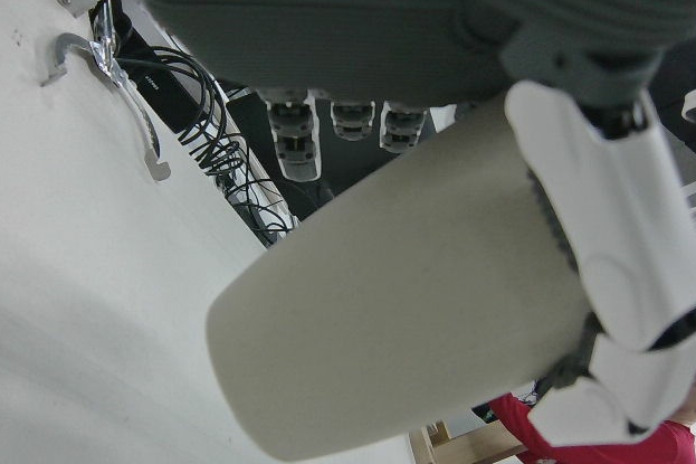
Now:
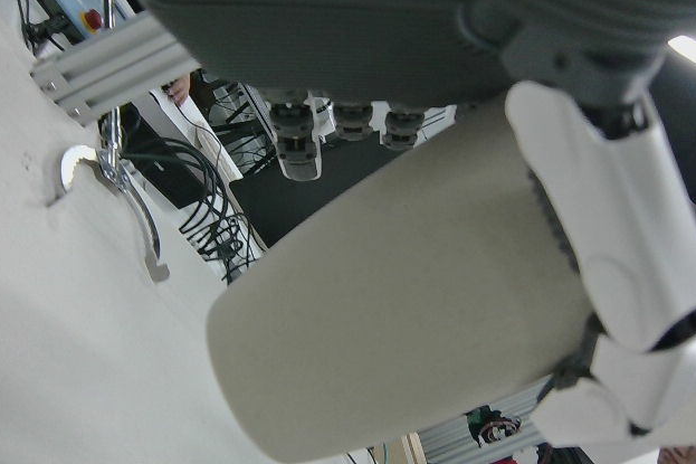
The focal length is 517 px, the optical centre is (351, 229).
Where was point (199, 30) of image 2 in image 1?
on the gripper
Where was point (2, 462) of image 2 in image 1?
[11, 310]
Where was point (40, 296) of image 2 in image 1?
[40, 168]
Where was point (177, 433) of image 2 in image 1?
[183, 321]
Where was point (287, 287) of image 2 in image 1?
moved
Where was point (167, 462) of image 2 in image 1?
[175, 345]
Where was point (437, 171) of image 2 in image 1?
moved
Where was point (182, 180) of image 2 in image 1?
[178, 99]
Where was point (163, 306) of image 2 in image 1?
[165, 205]
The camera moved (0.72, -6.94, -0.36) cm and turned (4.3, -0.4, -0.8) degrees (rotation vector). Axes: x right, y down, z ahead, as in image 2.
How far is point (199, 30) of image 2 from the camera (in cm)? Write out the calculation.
In image 1: it moves with the camera, so can't triangulate
Depth ≈ 8.2 cm
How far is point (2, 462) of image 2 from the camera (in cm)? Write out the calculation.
In image 1: (11, 310)
Lens distortion: small
With the camera's turn undone = (11, 310) rotated by (-4.3, 0.4, 0.8) degrees = (10, 345)
Parallax in y = 345 - 462 = -117 px
Pixels from centre = 345 - 229 = 116 px
Depth = (focal length · move down - pixels from centre · move ahead) / parallax = (517 · (-6.94) - 116 · (-0.36)) / (-117) = (-3587.98 - (-41.76)) / (-117) = -3546.22 / (-117) = 30.3 cm
